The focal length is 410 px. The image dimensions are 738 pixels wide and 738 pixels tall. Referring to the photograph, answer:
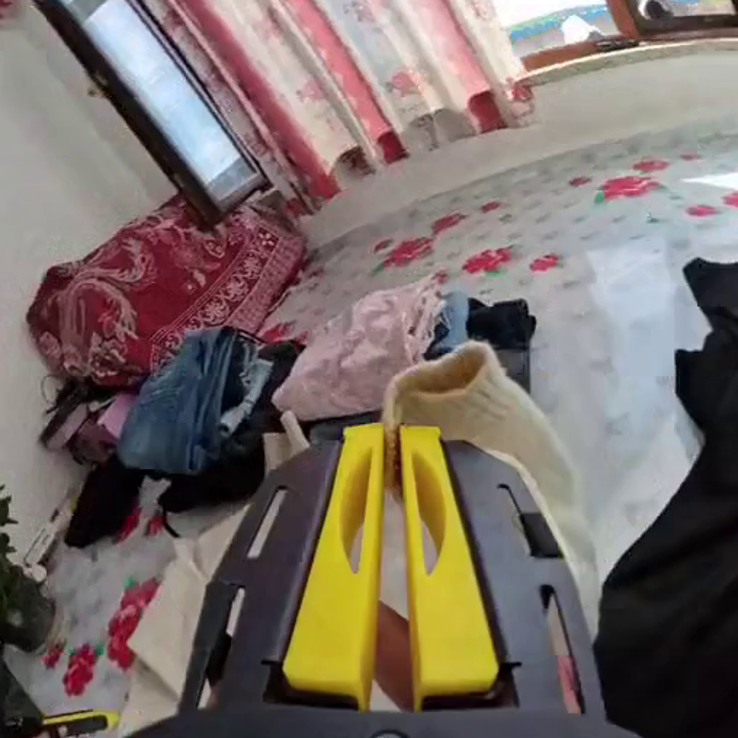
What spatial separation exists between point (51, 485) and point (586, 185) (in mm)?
2035

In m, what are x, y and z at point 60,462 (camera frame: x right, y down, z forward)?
(-1.103, 0.285, 1.185)

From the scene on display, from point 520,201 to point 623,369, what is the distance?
35.34 inches

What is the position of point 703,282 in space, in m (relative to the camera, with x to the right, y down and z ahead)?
(0.582, -0.178, 0.572)

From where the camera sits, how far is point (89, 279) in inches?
43.63

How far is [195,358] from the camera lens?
0.795 meters

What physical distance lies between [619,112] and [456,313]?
127.5 cm

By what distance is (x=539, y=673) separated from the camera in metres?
0.049

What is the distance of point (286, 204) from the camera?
1.685 meters

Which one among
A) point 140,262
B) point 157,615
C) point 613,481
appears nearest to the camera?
point 613,481

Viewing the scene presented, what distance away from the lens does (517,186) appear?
135.4 cm

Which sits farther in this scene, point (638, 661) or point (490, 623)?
point (638, 661)

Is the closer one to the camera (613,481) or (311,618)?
(311,618)

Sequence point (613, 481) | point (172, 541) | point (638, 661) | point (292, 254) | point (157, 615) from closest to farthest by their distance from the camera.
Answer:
point (638, 661)
point (613, 481)
point (157, 615)
point (172, 541)
point (292, 254)

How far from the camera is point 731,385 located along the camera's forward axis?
1.261 ft

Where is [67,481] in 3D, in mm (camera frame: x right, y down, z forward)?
(-1086, 356, 1191)

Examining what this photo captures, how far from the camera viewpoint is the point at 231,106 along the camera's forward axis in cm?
144.4

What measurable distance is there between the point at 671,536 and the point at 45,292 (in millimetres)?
1779

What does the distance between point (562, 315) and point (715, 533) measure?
19.36 inches

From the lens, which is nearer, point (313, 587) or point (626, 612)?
point (313, 587)

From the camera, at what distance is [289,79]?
1.394m

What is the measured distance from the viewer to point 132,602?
2.180 feet

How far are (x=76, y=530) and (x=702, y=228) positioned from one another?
1794 mm
